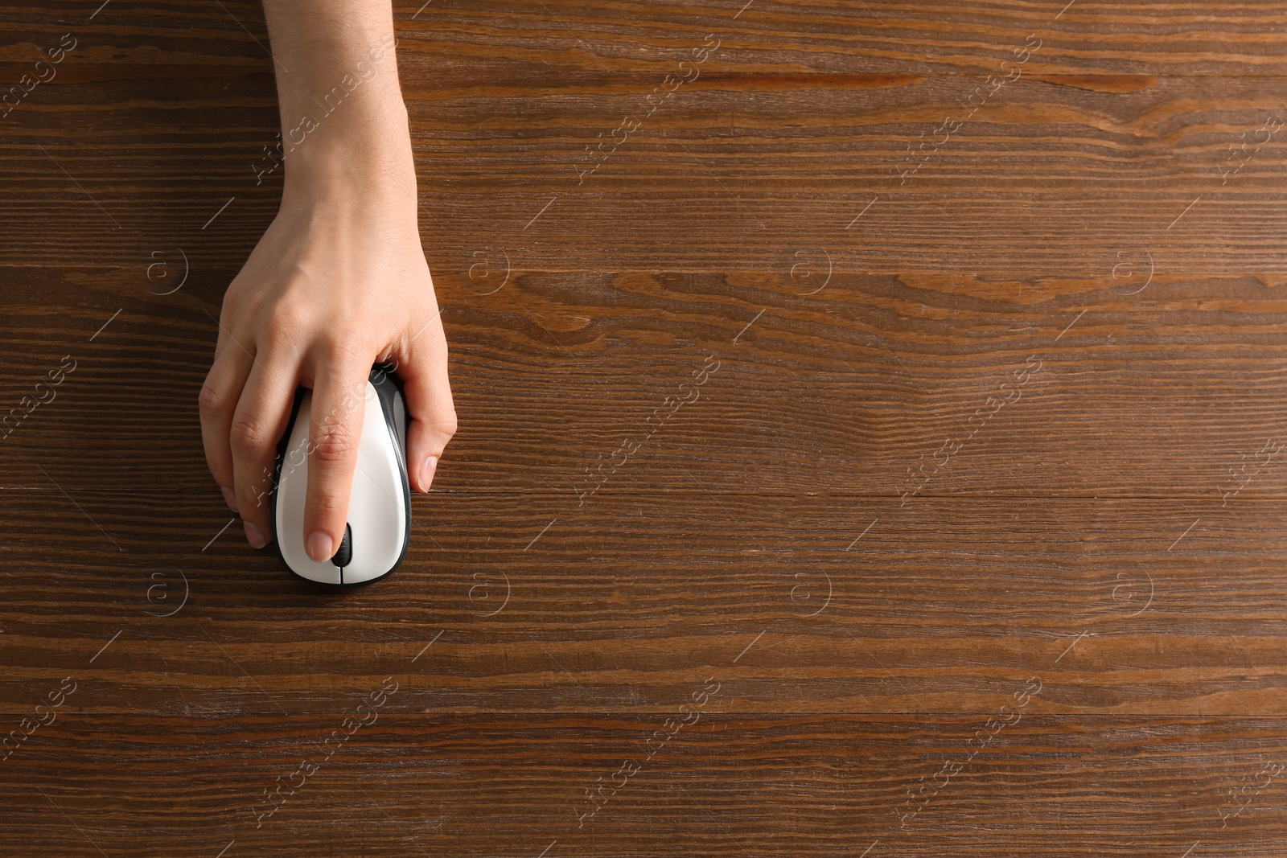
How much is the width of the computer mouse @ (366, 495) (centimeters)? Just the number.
5.7
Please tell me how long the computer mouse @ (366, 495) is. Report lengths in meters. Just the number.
0.093
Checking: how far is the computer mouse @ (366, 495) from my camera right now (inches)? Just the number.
15.3
